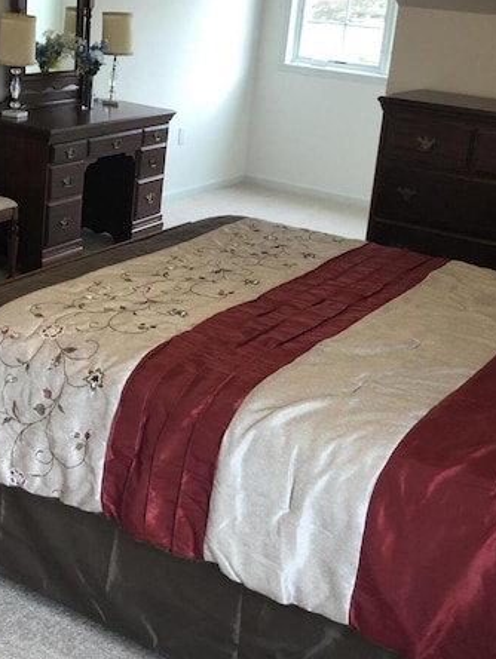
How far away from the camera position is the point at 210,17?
6.45 metres

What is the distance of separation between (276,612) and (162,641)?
1.05 ft

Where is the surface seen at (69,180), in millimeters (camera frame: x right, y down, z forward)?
(-843, -703, 4769)

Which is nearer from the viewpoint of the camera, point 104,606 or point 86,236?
point 104,606

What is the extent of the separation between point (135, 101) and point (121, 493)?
13.6ft

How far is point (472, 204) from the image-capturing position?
4.38m

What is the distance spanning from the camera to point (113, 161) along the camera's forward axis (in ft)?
17.7

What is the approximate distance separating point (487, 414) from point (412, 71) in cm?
306

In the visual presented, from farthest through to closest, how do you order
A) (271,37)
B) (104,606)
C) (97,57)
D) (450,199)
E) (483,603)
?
(271,37)
(97,57)
(450,199)
(104,606)
(483,603)

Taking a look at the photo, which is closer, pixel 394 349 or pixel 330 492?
pixel 330 492

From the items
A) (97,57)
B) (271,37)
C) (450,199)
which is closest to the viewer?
(450,199)

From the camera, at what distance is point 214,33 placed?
258 inches

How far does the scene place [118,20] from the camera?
529 centimetres

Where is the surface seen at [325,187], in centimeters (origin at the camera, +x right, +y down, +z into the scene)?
(54, -98, 708)

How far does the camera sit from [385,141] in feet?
14.9

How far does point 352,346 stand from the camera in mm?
2466

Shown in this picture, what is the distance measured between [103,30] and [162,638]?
3825 millimetres

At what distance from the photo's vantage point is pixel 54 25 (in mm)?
5079

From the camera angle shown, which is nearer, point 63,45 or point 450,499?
point 450,499

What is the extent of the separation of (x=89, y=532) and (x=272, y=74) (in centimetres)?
530

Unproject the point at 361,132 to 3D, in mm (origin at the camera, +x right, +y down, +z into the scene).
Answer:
(757, -1313, 6844)

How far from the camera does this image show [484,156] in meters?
4.32

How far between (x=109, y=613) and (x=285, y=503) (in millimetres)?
604
